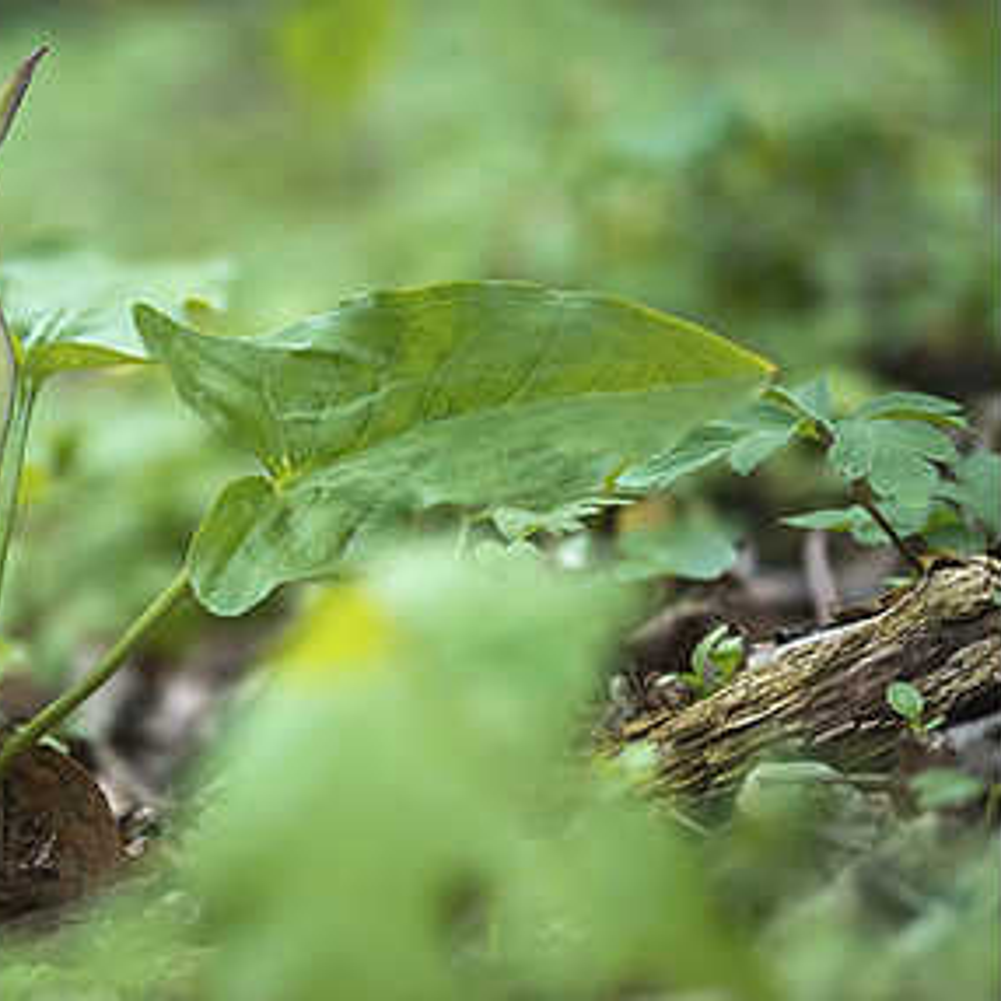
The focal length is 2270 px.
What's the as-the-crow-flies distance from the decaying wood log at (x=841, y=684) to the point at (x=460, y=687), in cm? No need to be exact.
About 20 centimeters
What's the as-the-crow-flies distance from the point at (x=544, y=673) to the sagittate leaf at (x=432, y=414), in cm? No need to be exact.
About 15 centimeters
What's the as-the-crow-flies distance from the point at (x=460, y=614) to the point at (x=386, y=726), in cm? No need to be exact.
About 3 centimeters
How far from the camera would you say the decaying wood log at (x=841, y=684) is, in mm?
About 593 millimeters
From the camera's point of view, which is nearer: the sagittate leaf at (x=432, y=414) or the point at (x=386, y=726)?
The point at (x=386, y=726)
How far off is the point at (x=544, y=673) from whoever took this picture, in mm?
About 429 millimeters
